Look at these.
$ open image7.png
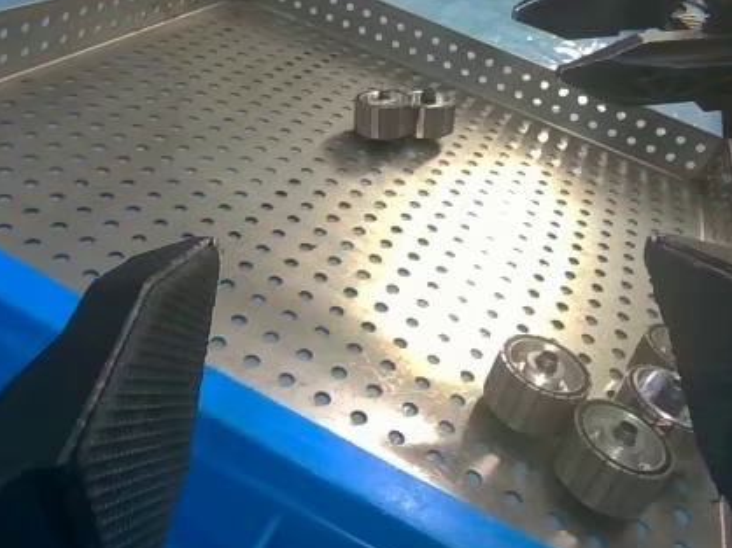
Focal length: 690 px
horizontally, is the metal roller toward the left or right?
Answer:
right
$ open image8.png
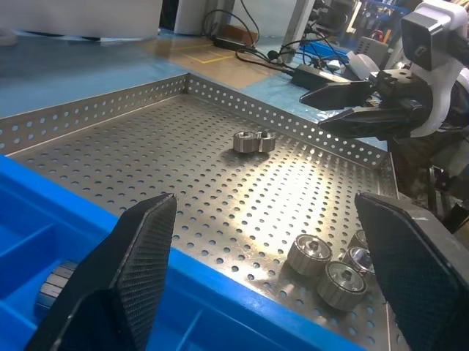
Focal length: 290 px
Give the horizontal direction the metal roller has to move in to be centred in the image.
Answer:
left
